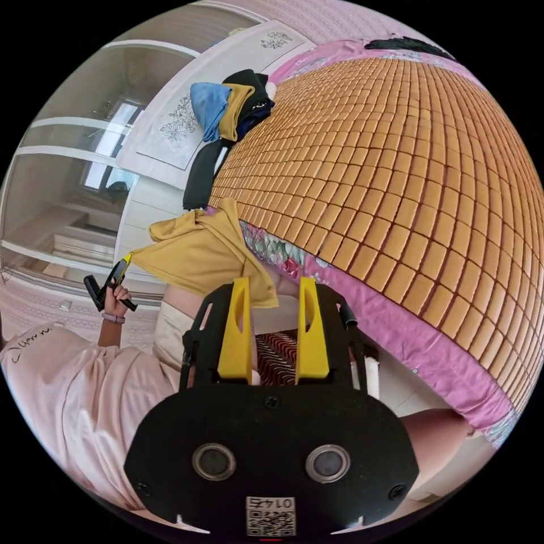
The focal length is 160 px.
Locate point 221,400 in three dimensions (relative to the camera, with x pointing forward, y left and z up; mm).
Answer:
(43, 17, -43)

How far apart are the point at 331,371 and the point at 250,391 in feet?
0.114

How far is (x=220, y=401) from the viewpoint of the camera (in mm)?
43

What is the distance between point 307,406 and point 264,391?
16mm

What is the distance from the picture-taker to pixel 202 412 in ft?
0.128

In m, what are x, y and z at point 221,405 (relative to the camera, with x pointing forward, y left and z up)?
(0.042, 0.017, -0.044)

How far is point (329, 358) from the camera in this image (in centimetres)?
6.2

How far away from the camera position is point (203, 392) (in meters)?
0.045

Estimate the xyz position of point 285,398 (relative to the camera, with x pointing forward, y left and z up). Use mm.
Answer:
(45, -5, -41)

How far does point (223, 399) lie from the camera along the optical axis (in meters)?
0.044

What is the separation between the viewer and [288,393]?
46mm

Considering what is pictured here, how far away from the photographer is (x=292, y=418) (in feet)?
0.127

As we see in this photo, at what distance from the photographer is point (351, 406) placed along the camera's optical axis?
40mm

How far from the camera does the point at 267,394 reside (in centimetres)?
4.6
